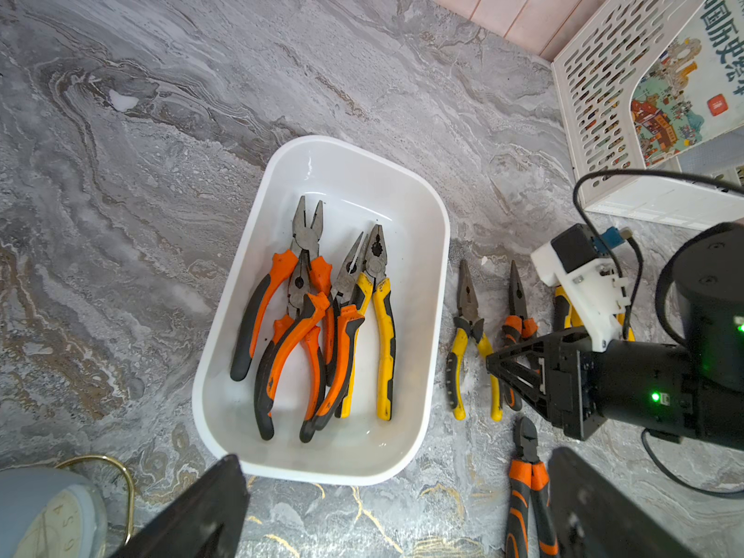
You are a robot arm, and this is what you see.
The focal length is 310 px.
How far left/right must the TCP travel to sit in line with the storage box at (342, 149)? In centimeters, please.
Left by 4.7 cm.
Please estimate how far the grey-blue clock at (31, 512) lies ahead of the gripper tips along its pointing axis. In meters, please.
0.025 m.
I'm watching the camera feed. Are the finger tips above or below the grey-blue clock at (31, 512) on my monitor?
Above.
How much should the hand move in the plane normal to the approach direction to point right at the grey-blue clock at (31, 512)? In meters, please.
Left by 0.176 m and down by 0.071 m.
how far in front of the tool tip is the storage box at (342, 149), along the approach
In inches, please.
9.1 in.
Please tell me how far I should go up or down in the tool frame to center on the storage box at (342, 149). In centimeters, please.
Up by 6.4 cm.
